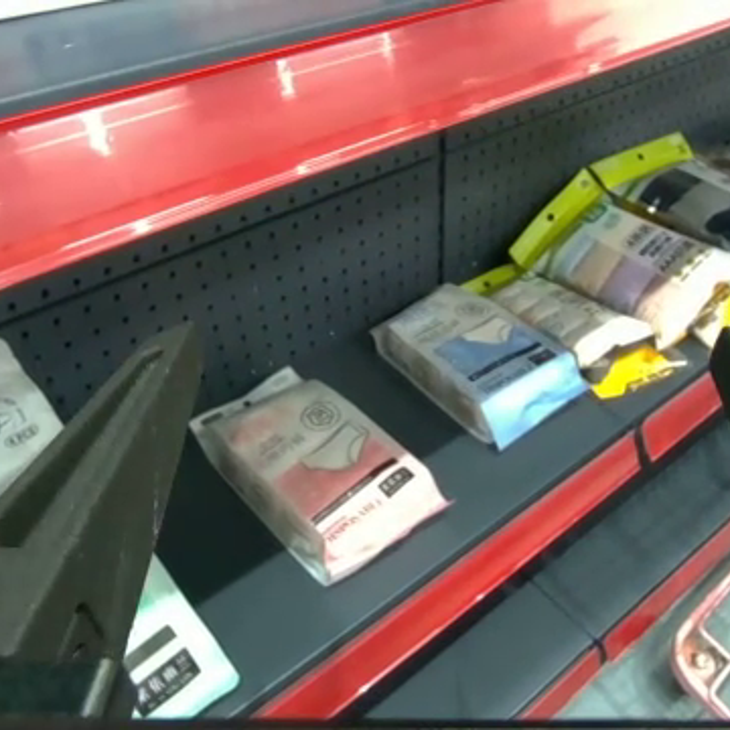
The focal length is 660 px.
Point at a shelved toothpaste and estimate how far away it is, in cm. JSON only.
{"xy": [489, 368], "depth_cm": 60.1}
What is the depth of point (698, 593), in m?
0.945
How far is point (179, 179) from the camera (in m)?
0.185
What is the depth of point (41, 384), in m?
0.544
